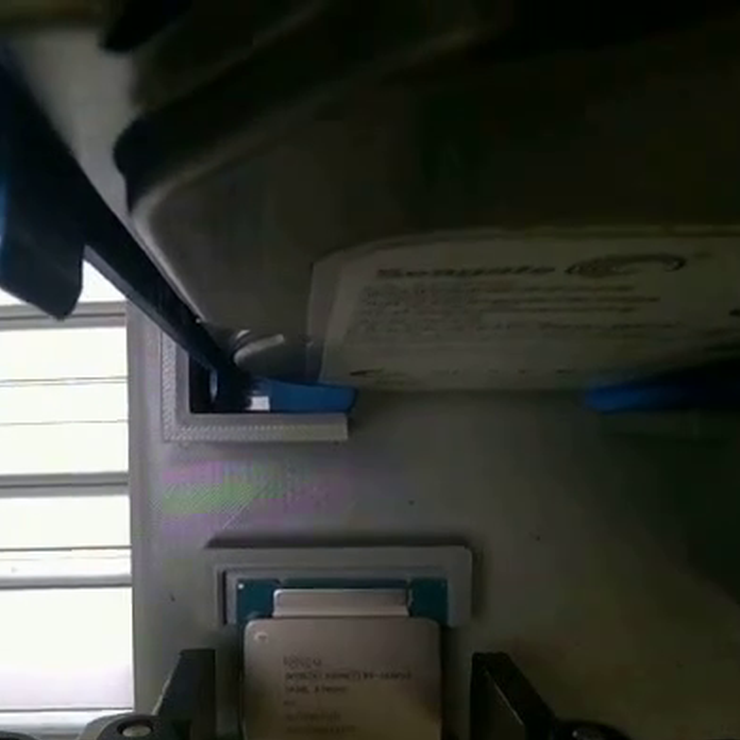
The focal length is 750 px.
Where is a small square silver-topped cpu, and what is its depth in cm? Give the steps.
Location: (344, 689)
Opposite edges: (244, 704), (440, 704)
Apparent size = 440 - 244 = 196 px
Actual size ≈ 4.2 cm
Distance = focal length × actual size / apparent size = 750 × 4.2 / 196 = 16.1 cm
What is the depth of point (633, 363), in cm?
11.3
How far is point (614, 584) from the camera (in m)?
0.167
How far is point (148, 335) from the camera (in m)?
0.168
